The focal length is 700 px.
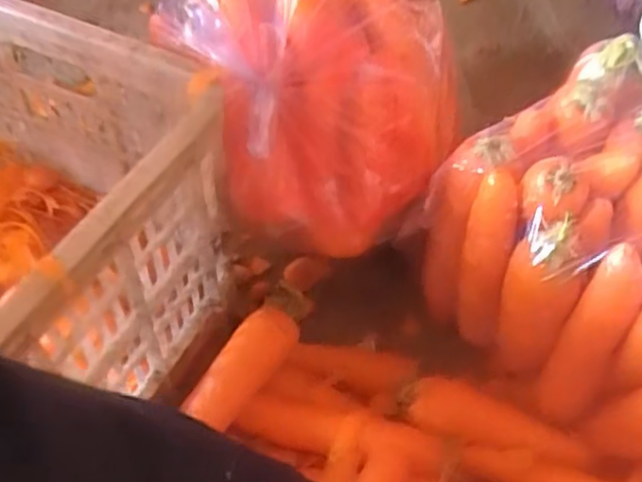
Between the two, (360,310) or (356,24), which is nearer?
(356,24)

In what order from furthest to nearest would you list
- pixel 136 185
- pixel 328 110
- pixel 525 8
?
pixel 525 8 → pixel 328 110 → pixel 136 185

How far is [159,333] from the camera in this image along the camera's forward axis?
551mm

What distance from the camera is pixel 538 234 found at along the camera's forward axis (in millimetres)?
482

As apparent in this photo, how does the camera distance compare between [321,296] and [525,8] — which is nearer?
[321,296]

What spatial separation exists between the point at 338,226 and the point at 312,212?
30mm

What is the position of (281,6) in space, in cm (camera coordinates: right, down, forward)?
(-3.2, -19.1, 59.3)

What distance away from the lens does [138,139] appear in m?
0.608

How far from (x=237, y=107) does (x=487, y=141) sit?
201 mm

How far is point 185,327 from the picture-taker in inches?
23.33

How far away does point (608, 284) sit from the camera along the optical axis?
0.462 meters

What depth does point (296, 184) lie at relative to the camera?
1.792 ft

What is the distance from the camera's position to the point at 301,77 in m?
0.568

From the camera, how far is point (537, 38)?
3.613 feet

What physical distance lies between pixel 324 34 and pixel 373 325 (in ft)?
0.974

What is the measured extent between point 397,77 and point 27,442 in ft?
1.414

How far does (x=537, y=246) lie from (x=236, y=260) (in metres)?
0.383

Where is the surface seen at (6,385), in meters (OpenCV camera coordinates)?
(-0.097, 0.045, 0.214)

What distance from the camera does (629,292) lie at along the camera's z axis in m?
0.456

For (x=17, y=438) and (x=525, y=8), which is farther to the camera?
(x=525, y=8)

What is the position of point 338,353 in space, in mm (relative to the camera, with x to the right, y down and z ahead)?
(18, 111, 669)

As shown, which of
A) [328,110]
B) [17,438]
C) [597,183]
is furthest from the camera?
[328,110]

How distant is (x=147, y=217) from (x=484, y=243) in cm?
24.1
